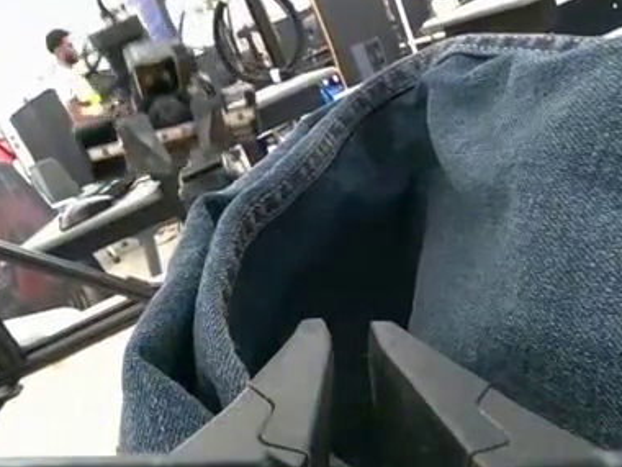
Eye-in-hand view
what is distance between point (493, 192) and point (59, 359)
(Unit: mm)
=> That's roughly 775 mm.
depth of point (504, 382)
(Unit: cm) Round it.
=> Depth: 13 cm.
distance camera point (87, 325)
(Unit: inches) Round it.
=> 31 in from the camera.
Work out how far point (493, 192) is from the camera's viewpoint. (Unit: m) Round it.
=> 0.15 m.
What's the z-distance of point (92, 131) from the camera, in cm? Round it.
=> About 51 cm from the camera.
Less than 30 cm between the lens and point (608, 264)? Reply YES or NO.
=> YES
